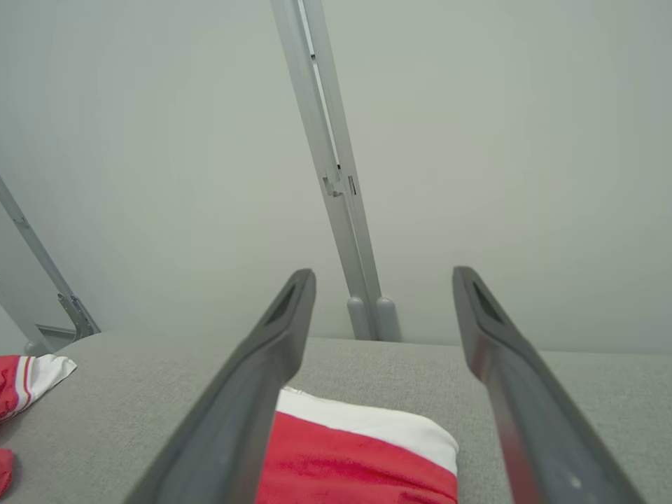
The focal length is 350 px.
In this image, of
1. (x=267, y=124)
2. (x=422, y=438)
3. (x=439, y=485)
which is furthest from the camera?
(x=267, y=124)

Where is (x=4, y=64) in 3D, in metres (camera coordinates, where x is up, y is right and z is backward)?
(0.435, -0.766, -0.827)

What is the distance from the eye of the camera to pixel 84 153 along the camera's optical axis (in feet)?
2.824

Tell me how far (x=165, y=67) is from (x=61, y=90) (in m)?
0.317

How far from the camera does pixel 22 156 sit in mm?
961

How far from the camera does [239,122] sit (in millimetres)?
658

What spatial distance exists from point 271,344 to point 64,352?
683 mm

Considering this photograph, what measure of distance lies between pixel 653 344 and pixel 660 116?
0.378 meters

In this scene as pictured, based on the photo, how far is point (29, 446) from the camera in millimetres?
397

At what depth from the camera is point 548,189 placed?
49.2 cm

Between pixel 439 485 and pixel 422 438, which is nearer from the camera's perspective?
pixel 439 485

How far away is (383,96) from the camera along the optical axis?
0.532 m

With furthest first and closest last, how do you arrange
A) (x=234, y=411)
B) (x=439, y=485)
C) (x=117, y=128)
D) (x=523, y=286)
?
(x=117, y=128)
(x=523, y=286)
(x=439, y=485)
(x=234, y=411)

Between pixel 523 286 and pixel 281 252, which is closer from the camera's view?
pixel 523 286

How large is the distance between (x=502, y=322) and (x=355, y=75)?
539mm

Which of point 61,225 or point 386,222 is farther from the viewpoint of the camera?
point 61,225

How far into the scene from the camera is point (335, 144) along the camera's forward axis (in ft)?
1.978

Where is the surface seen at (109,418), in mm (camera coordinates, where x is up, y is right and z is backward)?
(-187, -254, -407)

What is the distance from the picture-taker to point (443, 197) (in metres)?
0.566

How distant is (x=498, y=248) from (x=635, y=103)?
27.3 cm

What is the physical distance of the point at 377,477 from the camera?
21.9 centimetres

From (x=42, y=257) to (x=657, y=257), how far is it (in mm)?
1549

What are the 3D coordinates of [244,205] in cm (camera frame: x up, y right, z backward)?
(9.7, -18.8, -74.4)
